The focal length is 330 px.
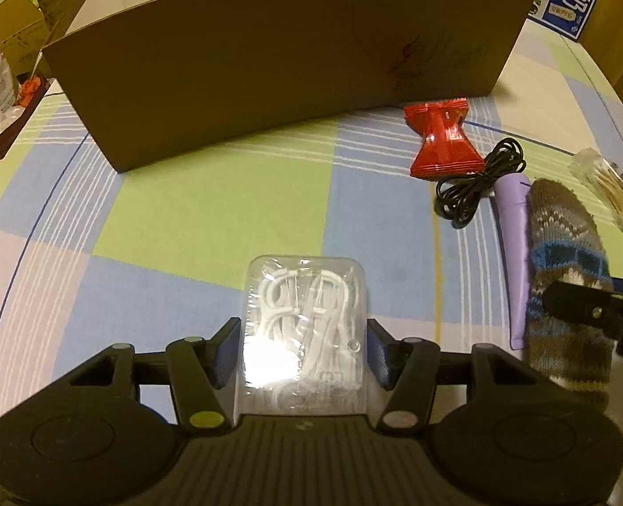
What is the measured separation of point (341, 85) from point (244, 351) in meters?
0.182

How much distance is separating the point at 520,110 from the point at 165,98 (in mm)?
314

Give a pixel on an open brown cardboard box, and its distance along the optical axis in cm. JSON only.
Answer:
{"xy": [268, 75], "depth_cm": 18.2}

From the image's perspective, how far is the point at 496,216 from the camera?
0.670 feet

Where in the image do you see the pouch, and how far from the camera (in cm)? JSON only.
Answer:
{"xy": [565, 248], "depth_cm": 14.5}

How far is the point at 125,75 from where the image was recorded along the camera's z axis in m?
0.143

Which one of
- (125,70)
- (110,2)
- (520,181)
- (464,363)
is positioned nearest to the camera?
(464,363)

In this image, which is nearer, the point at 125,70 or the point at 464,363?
the point at 464,363

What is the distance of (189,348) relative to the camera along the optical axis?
0.095 metres

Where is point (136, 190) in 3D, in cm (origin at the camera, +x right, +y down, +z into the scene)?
(-12.2, -4.3, 20.4)

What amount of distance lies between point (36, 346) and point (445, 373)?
0.228 m

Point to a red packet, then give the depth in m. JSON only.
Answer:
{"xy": [443, 141], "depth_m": 0.199}

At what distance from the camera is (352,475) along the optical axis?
0.047 meters

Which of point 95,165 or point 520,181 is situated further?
point 95,165

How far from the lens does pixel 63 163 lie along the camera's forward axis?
21.5 centimetres

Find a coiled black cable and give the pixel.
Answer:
[476, 181]

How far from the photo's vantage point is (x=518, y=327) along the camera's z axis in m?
0.163

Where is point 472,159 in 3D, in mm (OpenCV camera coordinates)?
(107, -61, 193)

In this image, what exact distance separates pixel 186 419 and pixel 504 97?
355mm

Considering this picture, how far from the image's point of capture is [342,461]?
50mm

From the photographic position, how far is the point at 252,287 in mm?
143
